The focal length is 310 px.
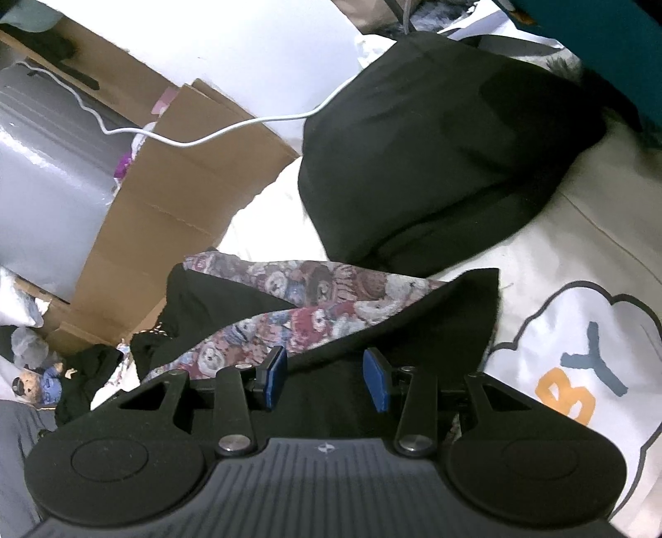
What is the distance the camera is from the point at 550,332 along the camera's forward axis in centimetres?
14.1

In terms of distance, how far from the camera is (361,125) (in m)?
0.269

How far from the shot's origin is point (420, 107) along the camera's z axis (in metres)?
0.234

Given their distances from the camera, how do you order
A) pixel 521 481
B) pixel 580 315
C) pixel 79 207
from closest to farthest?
pixel 521 481, pixel 580 315, pixel 79 207

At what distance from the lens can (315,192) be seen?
30.9cm

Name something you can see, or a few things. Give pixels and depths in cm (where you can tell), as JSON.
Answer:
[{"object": "folded black garment", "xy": [435, 165], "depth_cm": 20.7}, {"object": "white cable", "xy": [206, 138]}, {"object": "teal cloth", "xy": [599, 32]}, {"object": "sheet", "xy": [579, 372], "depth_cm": 12.4}]

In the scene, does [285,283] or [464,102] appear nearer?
[464,102]

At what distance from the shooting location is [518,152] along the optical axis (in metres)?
0.166

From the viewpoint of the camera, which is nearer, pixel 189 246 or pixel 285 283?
pixel 285 283

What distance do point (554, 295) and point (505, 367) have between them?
0.052m

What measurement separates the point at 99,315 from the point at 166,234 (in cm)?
43.7

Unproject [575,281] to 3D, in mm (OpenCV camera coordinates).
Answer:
(149, 1, 140)

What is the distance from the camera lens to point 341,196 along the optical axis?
0.266 m

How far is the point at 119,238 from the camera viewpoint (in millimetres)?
526

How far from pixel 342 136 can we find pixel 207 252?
0.954 feet

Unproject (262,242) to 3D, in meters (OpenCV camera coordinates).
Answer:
(-0.083, -0.048, 0.387)

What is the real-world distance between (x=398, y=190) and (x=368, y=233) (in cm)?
4.0

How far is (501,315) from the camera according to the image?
171 millimetres
